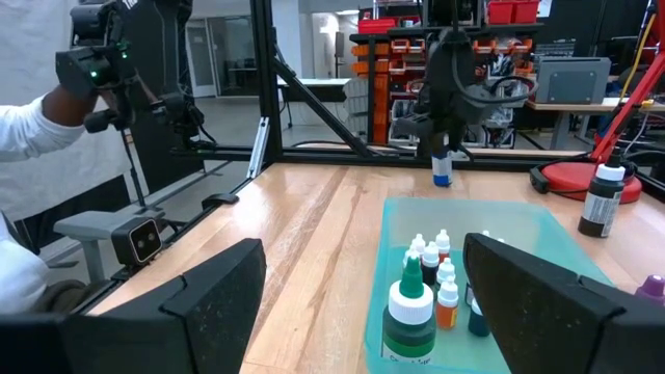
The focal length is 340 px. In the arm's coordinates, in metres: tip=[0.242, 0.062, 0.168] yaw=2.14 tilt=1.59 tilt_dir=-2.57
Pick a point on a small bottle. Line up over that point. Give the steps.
Small bottle: pixel (449, 296)
Where the gripper would land: below the picture
Gap right in the picture ≈ 0.085 m
Gap up in the picture ≈ 0.146 m
Picture right, in the arm's axes = (cos(yaw), sin(yaw)) = (cos(2.14), sin(2.14)) = (-0.539, 0.842)
Picture up, in the arm's axes = (-sin(yaw), cos(yaw)) = (-0.842, -0.539)
Move = gap right × picture right + gap up × picture up = 0.085 × (-0.539, 0.842) + 0.146 × (-0.842, -0.539) = (-0.169, -0.007) m
Target = tip + move = (0.242, 0.062) + (-0.169, -0.007) = (0.073, 0.055) m
Distance to move = √((-0.169)² + (-0.007)²) = 0.169 m
Already lined up (within 0.02 m)? 0.169 ≥ 0.02, so no
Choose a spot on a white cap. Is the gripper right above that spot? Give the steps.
White cap: pixel (411, 311)
Where the gripper would land: below the picture
Gap right in the picture ≈ 0.035 m
Gap up in the picture ≈ 0.074 m
Picture right, in the arm's axes = (cos(yaw), sin(yaw)) = (cos(2.14), sin(2.14)) = (-0.539, 0.842)
Picture up, in the arm's axes = (-sin(yaw), cos(yaw)) = (-0.842, -0.539)
Move = gap right × picture right + gap up × picture up = 0.035 × (-0.539, 0.842) + 0.074 × (-0.842, -0.539) = (-0.081, -0.010) m
Target = tip + move = (0.242, 0.062) + (-0.081, -0.010) = (0.161, 0.052) m
Distance to move = √((-0.081)² + (-0.010)²) = 0.082 m
Lined up (within 0.02 m)? 0.082 ≥ 0.02, so no
